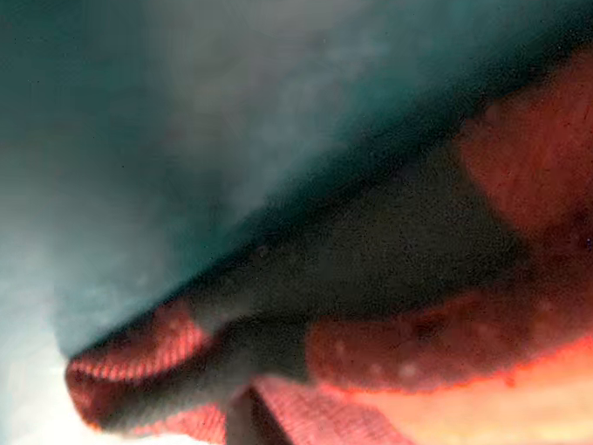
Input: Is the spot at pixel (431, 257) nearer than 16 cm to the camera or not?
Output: Yes
